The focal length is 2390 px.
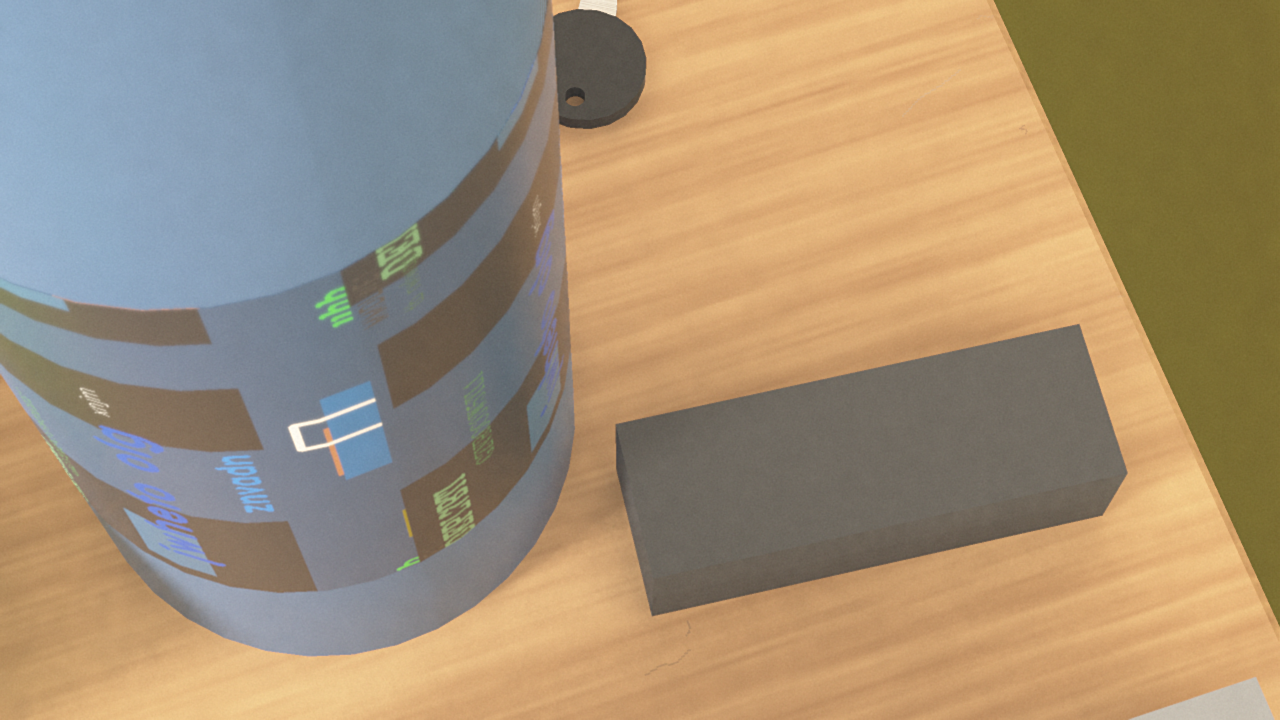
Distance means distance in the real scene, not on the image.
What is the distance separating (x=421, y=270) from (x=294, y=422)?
0.034 metres

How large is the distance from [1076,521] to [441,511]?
0.124m

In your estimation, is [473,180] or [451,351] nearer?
[473,180]

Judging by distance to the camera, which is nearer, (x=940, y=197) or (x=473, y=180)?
(x=473, y=180)

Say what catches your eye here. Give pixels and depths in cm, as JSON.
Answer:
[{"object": "block", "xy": [867, 468], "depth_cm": 40.5}]

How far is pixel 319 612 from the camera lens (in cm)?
39.1

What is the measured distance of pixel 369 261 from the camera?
27.6 centimetres

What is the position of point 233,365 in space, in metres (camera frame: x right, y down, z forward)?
(-0.049, 0.001, 0.289)

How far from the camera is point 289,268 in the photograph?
0.268 m

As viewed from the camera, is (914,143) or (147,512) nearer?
(147,512)

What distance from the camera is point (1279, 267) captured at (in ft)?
2.718

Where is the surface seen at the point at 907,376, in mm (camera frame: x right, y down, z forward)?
(46, 3, 411)

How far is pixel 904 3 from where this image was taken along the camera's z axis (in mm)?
465

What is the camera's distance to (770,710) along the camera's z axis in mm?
413

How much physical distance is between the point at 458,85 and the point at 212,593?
0.153 meters

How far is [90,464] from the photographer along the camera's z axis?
0.341 m

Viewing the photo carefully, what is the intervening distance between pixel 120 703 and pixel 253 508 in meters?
0.090

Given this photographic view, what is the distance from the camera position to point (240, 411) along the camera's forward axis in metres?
0.303
